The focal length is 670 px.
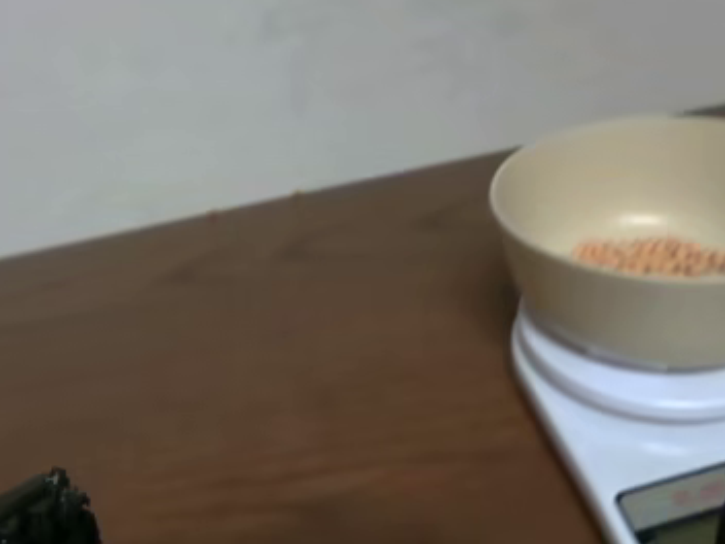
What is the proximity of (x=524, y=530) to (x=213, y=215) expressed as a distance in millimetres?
404

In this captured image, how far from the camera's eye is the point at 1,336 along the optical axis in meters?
0.477

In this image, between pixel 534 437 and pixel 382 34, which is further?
pixel 382 34

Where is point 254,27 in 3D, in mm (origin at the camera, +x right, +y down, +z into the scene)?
(-83, -188, 527)

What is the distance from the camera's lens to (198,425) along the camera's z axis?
1.208 feet

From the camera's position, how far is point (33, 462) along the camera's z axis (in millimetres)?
365

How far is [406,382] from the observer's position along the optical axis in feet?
1.215

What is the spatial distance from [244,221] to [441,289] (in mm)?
206

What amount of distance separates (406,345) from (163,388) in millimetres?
145

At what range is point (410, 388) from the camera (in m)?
0.365

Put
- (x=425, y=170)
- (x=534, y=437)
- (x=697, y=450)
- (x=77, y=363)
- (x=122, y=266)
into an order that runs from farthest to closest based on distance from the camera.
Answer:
(x=425, y=170)
(x=122, y=266)
(x=77, y=363)
(x=534, y=437)
(x=697, y=450)

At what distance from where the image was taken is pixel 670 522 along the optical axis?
0.247 metres

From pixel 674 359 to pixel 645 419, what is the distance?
30mm

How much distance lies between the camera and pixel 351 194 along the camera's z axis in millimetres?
585

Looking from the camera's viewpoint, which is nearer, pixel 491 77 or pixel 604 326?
pixel 604 326

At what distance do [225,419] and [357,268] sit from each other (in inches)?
6.12

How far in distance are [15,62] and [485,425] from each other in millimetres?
430

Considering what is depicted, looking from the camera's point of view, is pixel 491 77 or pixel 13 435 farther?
pixel 491 77

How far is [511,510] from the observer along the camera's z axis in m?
0.288

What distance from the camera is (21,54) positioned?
0.509 m

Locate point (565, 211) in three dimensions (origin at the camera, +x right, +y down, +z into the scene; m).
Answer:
(0.115, -0.034, 0.371)

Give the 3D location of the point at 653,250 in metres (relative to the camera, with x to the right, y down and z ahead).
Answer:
(0.161, -0.012, 0.360)

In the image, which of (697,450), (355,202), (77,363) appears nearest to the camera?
(697,450)
